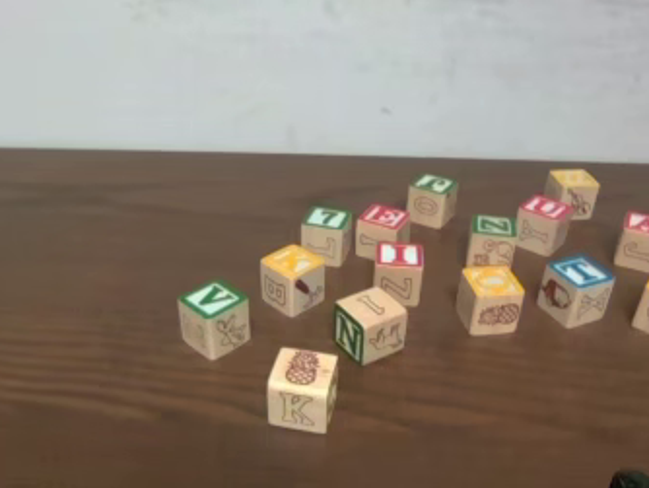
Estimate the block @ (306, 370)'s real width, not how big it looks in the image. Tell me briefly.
Close to 3.2 centimetres.
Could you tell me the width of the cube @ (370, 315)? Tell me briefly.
4.4 centimetres
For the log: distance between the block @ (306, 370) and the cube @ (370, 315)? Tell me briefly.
Straight line: 5.7 centimetres.
